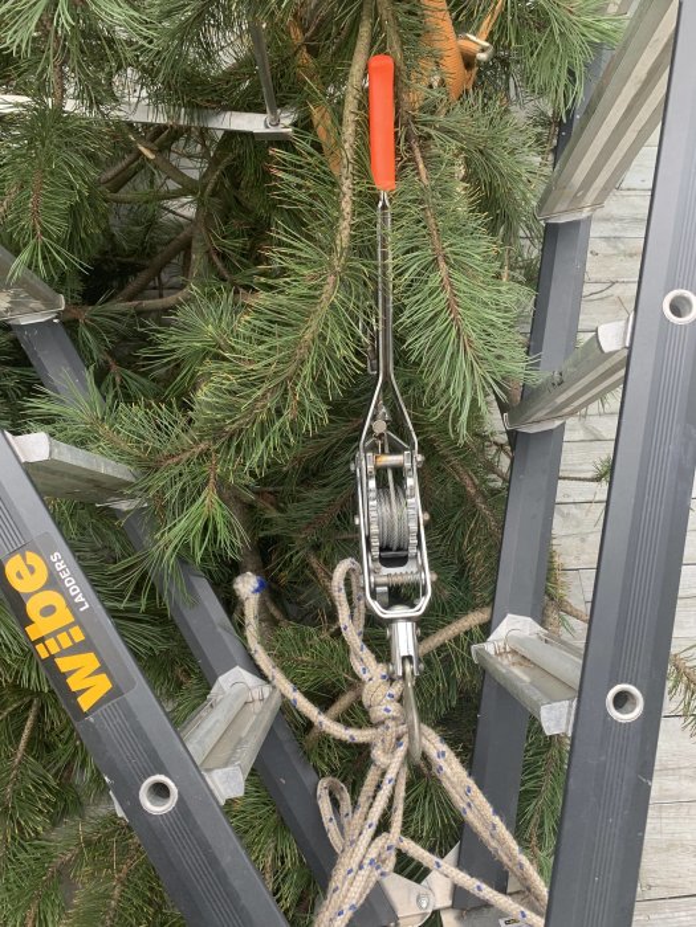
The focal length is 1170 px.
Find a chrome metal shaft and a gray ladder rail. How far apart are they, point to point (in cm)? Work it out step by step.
Chrome metal shaft: at (385, 289), depth ~ 115.7 cm
Gray ladder rail: at (528, 543), depth ~ 138.5 cm
Offset in the image plane ~ 32.0 cm
Depth offset = 138.5 - 115.7 = 22.8 cm
Distance = sqrt(offset in the image plane**2 + depth offset**2) = sqrt(32.0**2 + 22.8**2) = 39.3 cm
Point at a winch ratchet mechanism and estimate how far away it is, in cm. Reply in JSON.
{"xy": [393, 441], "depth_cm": 129.1}
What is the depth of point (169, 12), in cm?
117.9
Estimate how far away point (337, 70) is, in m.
1.25
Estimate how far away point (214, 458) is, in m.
1.23
